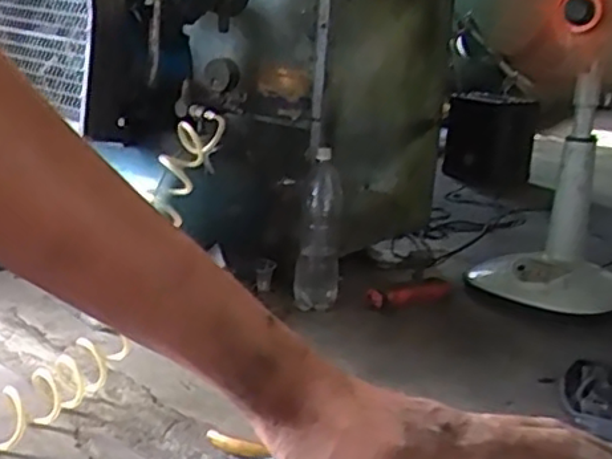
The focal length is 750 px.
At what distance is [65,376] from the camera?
108.8 centimetres

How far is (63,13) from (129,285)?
1003mm

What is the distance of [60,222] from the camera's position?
1.075 feet

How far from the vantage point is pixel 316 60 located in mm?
1453

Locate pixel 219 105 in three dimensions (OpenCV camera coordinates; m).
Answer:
(-0.155, -0.222, 1.333)

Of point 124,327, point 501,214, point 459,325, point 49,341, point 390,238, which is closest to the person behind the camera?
point 124,327

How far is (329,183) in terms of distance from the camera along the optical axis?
4.815 ft

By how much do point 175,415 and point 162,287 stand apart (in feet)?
2.543

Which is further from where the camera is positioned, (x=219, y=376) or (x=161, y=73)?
(x=161, y=73)

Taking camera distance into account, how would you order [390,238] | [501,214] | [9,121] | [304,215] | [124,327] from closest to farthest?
[9,121]
[124,327]
[304,215]
[390,238]
[501,214]

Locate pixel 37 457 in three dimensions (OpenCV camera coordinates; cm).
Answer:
(-34.5, 29.3, 95.1)

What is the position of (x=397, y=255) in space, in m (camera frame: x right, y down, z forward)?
(0.219, 0.062, 1.791)

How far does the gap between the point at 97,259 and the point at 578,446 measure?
0.783 feet

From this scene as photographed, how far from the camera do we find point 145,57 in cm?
126.9

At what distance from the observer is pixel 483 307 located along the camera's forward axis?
5.207 feet

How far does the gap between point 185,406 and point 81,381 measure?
0.515ft

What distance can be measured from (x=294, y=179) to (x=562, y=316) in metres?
0.619

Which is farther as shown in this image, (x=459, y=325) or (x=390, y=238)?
(x=390, y=238)

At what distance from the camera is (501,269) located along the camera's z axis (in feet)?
5.595

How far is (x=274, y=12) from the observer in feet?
4.843

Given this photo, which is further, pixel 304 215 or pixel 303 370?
pixel 304 215

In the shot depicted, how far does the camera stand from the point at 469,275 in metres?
1.709

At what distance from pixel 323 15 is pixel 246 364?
1.116 metres
